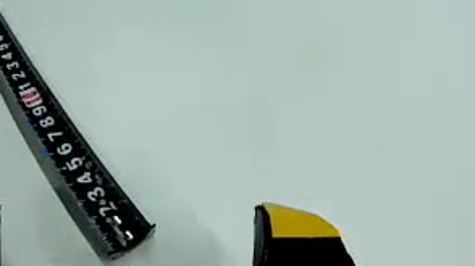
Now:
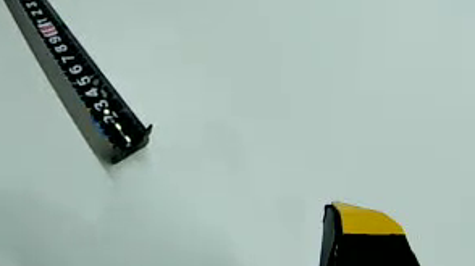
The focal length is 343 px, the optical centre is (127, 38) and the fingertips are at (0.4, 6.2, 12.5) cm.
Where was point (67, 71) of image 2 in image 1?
[54, 153]
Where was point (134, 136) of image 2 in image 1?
[137, 231]
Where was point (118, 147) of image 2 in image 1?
[116, 242]
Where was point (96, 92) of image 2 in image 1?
[89, 178]
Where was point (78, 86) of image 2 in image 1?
[67, 171]
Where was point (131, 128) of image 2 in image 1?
[133, 223]
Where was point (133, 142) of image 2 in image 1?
[135, 238]
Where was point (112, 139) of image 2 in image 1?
[109, 237]
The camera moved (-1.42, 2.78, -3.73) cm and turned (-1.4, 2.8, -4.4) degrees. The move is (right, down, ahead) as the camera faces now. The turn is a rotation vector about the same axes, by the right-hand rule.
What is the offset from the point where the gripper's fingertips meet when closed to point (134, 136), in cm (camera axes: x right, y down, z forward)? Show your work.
Match in image 1: (137, 231)
Lens distortion: too large to triangulate
Depth by eye ~ 18.5 cm
Right of the camera ~ 0.4 cm
Down from the camera ~ 5.5 cm
From the fingertips = (right, down, depth) - fingertips = (0.4, 5.5, 18.5) - (0.4, 6.2, 12.5) = (0.0, -0.7, 6.0) cm
Between the fingers? no
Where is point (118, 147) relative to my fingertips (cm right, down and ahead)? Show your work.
Match in image 1: (116, 242)
Lens distortion: too large to triangulate
Depth by eye ~ 18.2 cm
Right of the camera ~ -0.5 cm
Down from the camera ~ 6.0 cm
From the fingertips = (right, down, depth) - fingertips = (-0.5, 6.0, 18.2) - (0.4, 6.2, 12.5) = (-0.9, -0.2, 5.7) cm
Between the fingers? no
